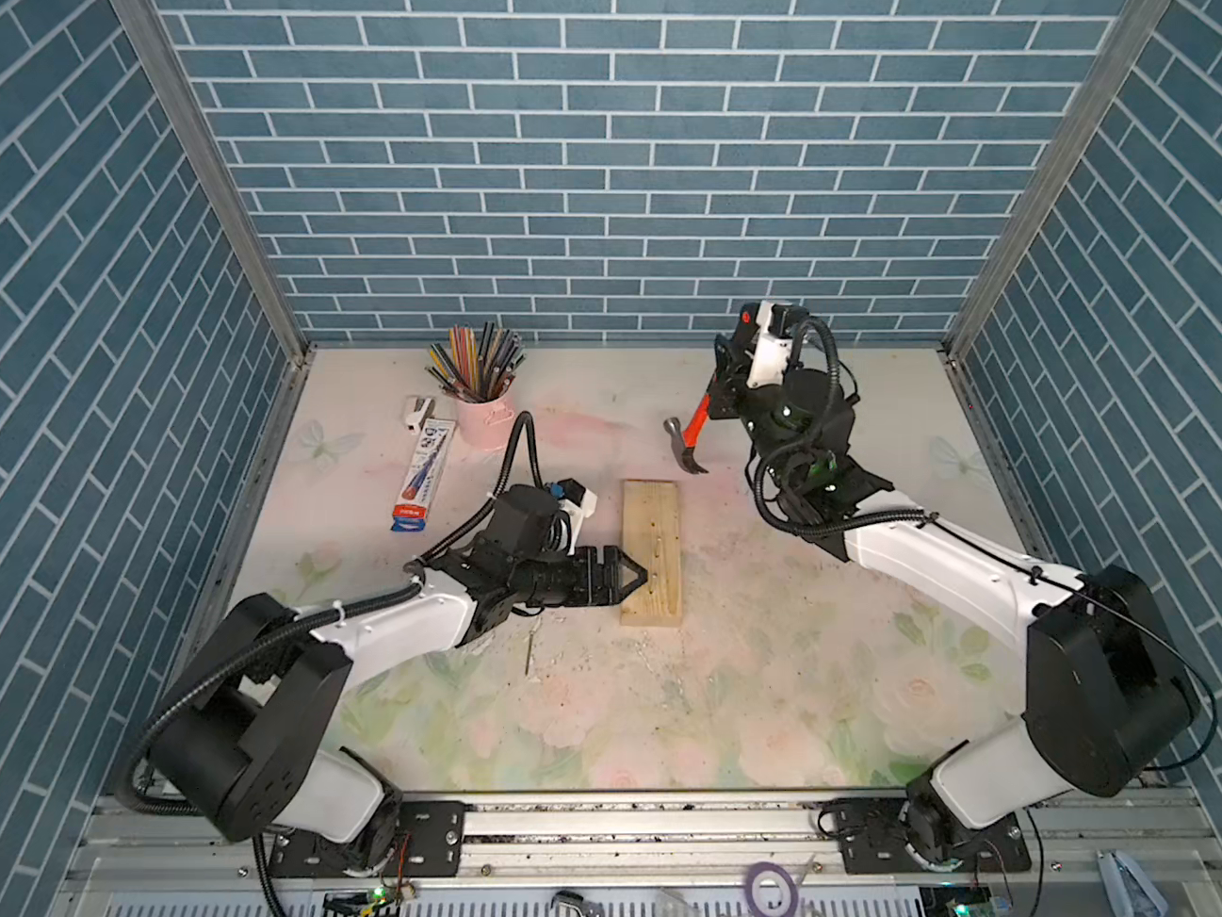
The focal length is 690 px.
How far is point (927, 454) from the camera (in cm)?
108.9
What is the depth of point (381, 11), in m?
0.850
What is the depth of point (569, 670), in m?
0.874
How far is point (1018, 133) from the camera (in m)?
0.975
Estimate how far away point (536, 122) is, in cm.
95.1
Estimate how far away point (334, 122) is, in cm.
94.8
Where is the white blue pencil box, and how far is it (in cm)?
(413, 503), 101.2 cm
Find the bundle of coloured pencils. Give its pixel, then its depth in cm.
(469, 365), 104.4 cm
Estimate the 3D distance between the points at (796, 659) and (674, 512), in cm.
24.6
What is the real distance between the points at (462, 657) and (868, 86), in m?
0.913
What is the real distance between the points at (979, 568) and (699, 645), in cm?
44.8
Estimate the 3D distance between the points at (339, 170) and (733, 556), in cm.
79.2
